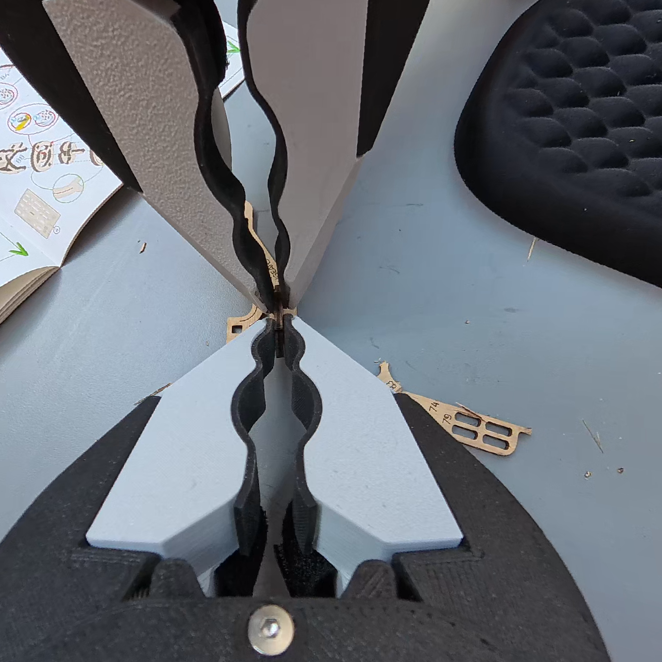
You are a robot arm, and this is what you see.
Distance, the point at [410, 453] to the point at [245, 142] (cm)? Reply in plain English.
Around 16.9 cm.
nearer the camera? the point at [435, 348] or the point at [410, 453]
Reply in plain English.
The point at [410, 453].
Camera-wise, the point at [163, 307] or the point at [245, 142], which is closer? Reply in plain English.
The point at [163, 307] is in front.
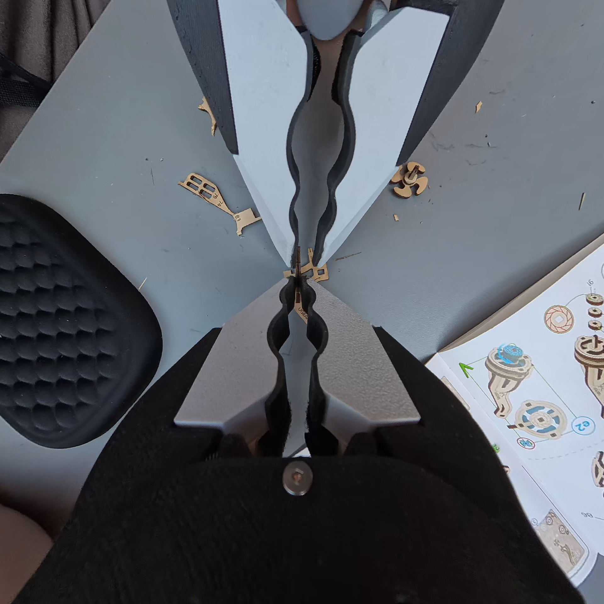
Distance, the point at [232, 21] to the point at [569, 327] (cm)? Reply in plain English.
Around 19.7 cm.
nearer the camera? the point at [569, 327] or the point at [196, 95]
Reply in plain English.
The point at [569, 327].
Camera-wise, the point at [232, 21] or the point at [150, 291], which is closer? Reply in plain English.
The point at [232, 21] is in front.
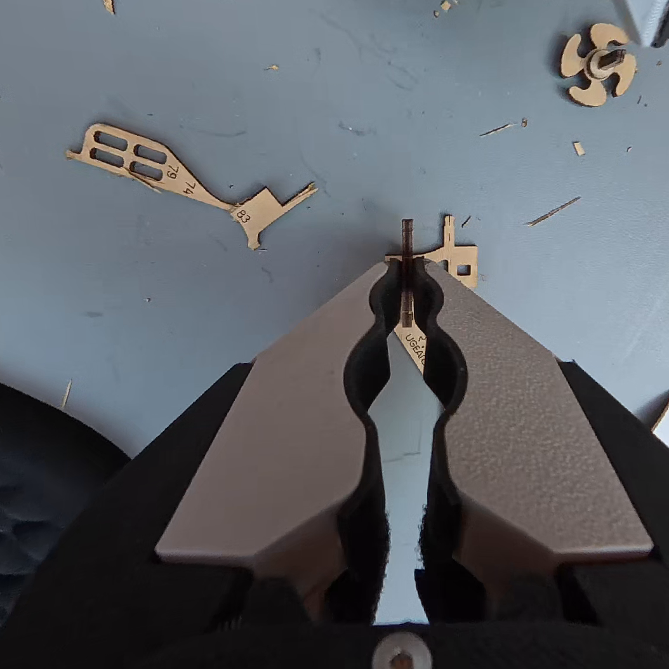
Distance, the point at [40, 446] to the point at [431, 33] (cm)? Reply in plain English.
Around 16.9 cm.
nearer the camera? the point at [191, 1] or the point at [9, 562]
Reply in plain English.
The point at [191, 1].
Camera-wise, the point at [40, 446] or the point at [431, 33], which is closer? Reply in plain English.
The point at [431, 33] is in front.
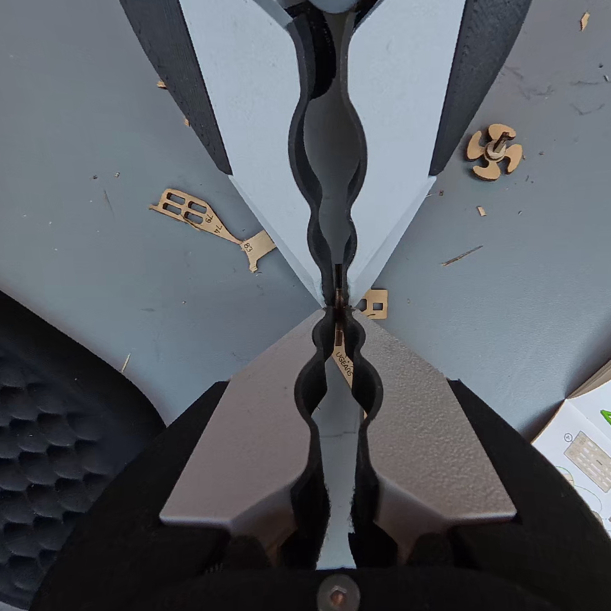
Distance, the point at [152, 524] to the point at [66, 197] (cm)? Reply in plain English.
Around 18.4 cm.
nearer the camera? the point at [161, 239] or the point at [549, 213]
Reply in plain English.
The point at [549, 213].
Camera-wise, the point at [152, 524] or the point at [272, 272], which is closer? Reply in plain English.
The point at [152, 524] is in front.
